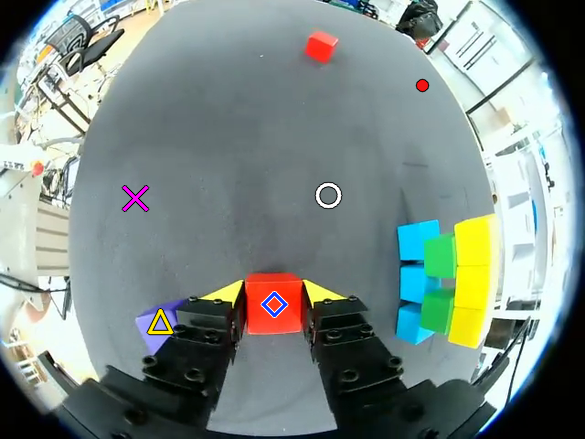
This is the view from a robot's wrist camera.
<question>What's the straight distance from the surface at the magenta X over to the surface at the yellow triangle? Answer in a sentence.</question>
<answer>Measured point to point, the surface at the magenta X and the surface at the yellow triangle are 3.6 inches apart.</answer>
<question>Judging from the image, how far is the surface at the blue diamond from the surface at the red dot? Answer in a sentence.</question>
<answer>The 3D distance between the surface at the blue diamond and the surface at the red dot comes to 15.3 inches.</answer>
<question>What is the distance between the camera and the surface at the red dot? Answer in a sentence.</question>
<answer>The distance from the camera to the surface at the red dot is 8.4 inches.</answer>
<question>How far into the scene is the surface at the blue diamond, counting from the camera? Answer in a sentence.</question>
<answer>The camera sees the surface at the blue diamond at a depth of 3.9 inches.</answer>
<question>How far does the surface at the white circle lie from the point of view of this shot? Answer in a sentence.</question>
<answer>The distance between the lens and the surface at the white circle is 5.6 inches.</answer>
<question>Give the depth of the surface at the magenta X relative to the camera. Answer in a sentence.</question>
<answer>The z-distance from the camera to the surface at the magenta X is 4.6 inches.</answer>
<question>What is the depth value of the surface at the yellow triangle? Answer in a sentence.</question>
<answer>By my estimate, the surface at the yellow triangle is 3.2 inches from the camera.</answer>
